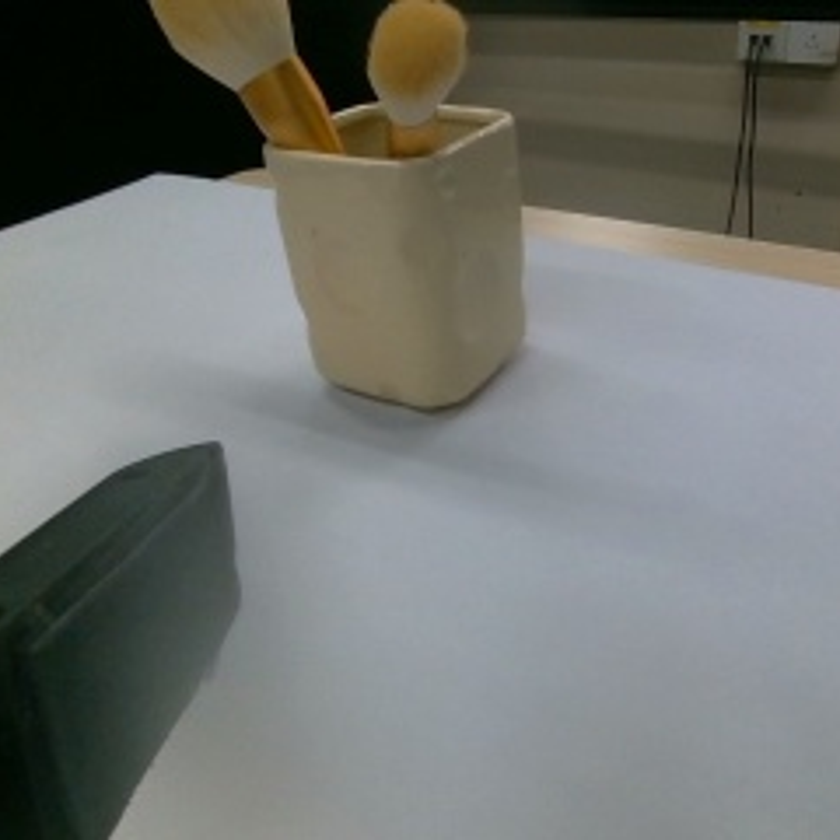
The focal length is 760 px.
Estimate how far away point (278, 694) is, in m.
0.213
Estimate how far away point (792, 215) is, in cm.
147.8
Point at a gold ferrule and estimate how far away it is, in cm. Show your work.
Position in the image: (278, 96)
Edges: (267, 133), (324, 99)
Size in pixels = √((324 − 267)² + (133 − 99)²) = 66 px
Real size ≈ 2.5 cm
Distance = focal length × real size ÷ size in pixels = 760 × 2.5 ÷ 66 = 28.8 cm
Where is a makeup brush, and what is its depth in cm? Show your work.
Position in the image: (418, 43)
Edges: (369, 78), (456, 78)
Size in pixels = 456 − 369 = 87 px
Real size ≈ 2.7 cm
Distance = focal length × real size ÷ size in pixels = 760 × 2.7 ÷ 87 = 23.6 cm
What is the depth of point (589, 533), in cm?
26.0
